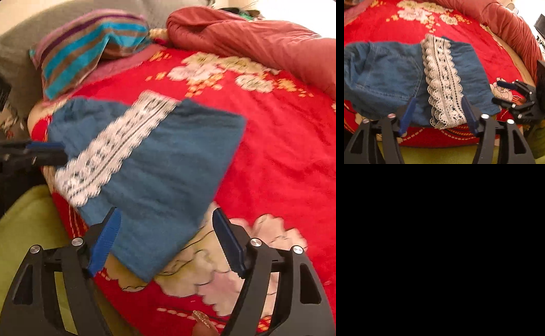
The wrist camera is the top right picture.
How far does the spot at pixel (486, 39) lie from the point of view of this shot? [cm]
43.2 cm.

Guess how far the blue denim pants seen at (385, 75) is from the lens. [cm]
13.4 cm.

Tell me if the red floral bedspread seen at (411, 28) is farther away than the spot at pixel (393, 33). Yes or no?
Yes.

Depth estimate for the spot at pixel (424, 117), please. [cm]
13.6 cm.

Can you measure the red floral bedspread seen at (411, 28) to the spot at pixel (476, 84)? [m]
0.264 m.

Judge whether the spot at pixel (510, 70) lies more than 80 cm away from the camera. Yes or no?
No.

